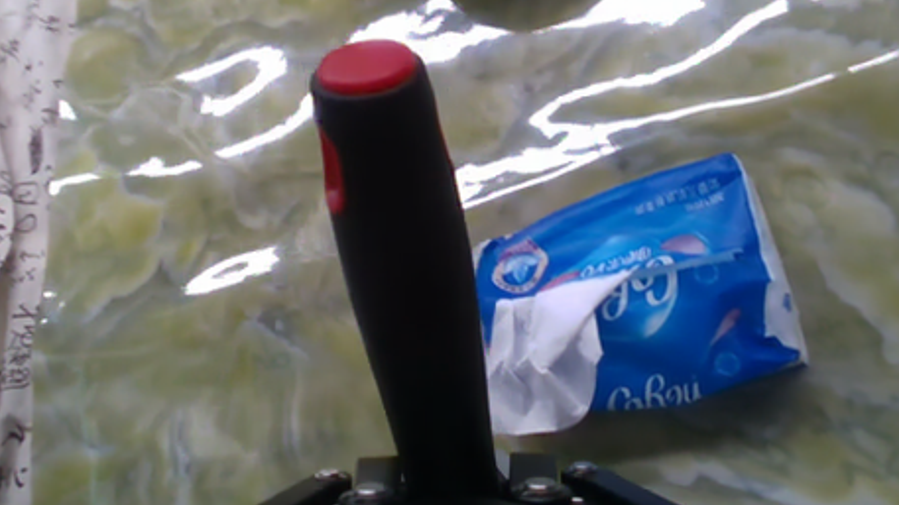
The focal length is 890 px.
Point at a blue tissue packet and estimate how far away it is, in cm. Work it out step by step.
Pixel: (642, 301)
Opposite edges: (586, 198), (659, 408)
Apparent span = √((659 - 586)² + (408 - 198)²) = 222 px
True span ≈ 10.7 cm
Distance = focal length × true span / apparent span = 890 × 10.7 / 222 = 42.9 cm
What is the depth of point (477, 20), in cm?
54.9
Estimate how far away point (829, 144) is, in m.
0.431
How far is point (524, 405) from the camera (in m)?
0.414
